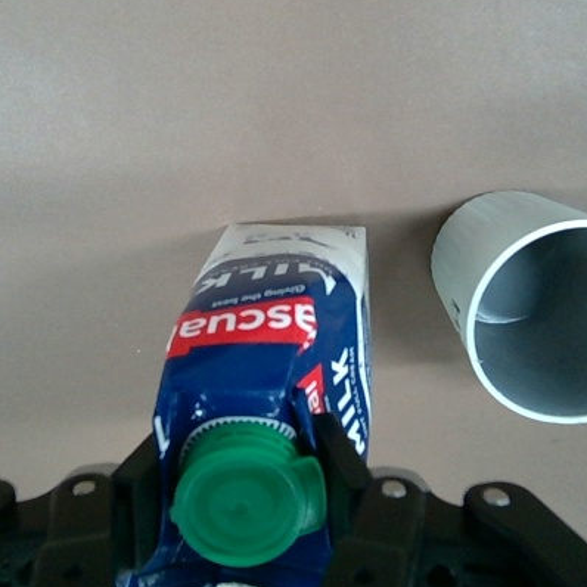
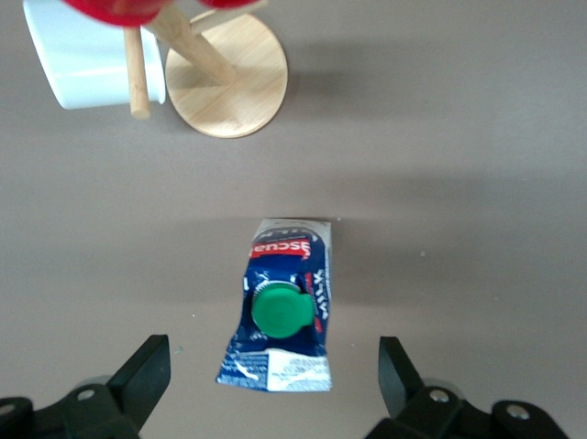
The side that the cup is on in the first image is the right.
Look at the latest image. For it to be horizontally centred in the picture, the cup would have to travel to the right.
